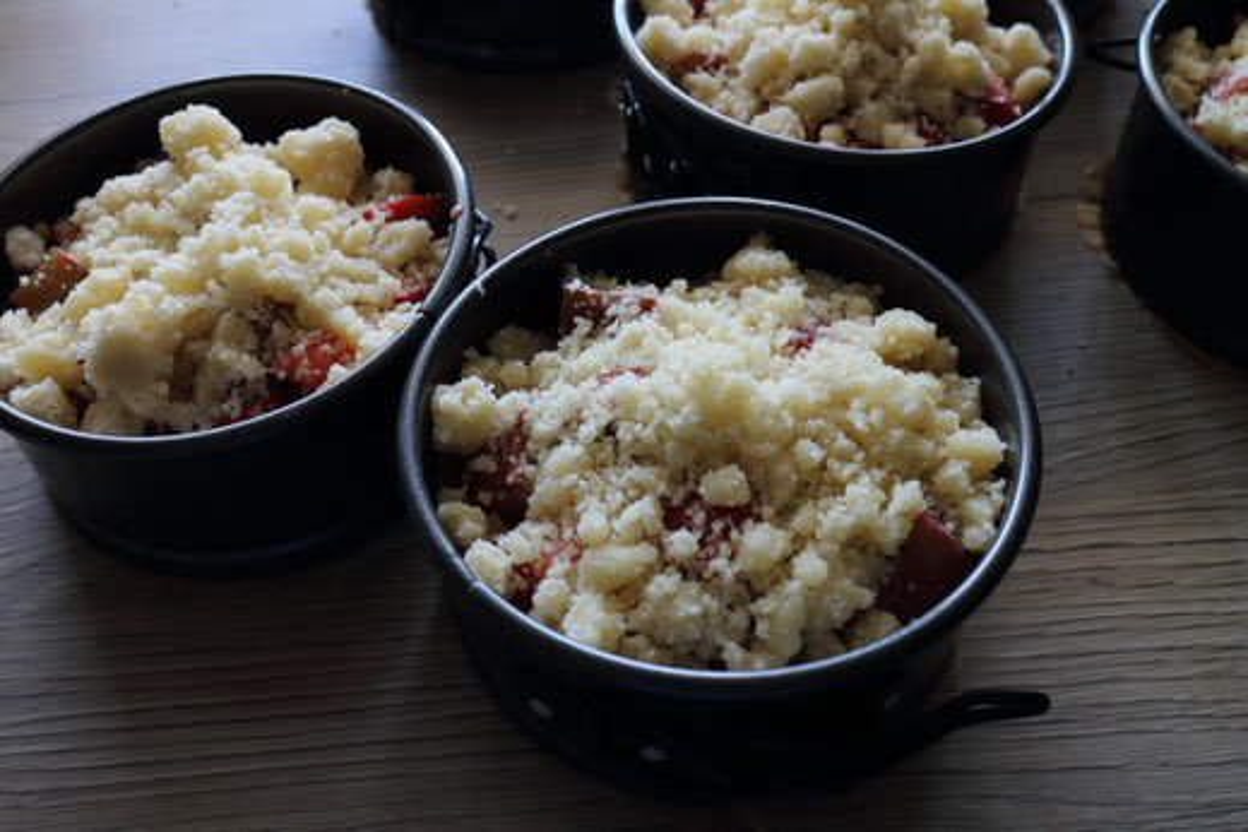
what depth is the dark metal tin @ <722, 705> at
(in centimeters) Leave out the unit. 33.3
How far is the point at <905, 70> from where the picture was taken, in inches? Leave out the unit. 17.4
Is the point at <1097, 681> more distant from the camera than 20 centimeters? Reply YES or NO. YES.
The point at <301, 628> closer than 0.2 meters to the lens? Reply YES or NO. NO.
